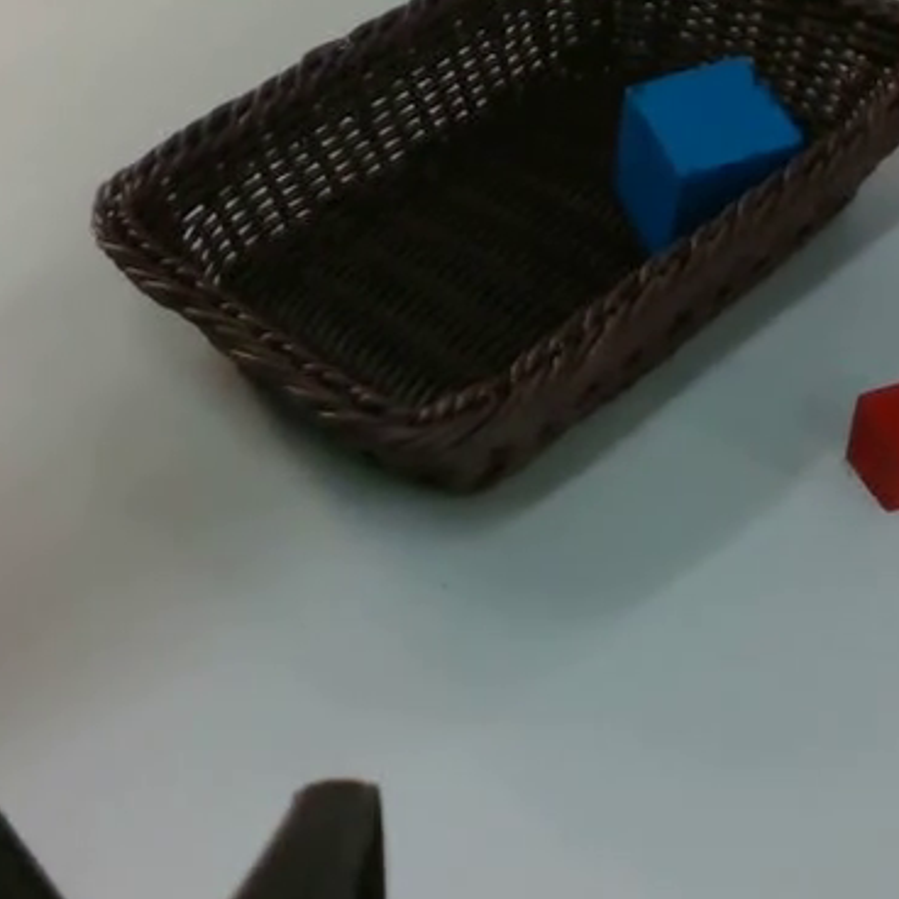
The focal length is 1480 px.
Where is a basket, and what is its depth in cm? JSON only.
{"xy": [389, 230], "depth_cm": 59.7}
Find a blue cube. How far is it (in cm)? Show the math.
Position in the image: (704, 130)
Edge pixels: (616, 189), (765, 90)
Size in pixels = sqrt((765 - 616)**2 + (189 - 90)**2) = 179 px
True size ~ 6.6 cm
Distance from the camera = focal length * true size / size in pixels = 1480 * 6.6 / 179 = 54.6 cm
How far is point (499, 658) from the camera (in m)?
0.47
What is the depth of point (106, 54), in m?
0.70
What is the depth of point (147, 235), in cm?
53.5
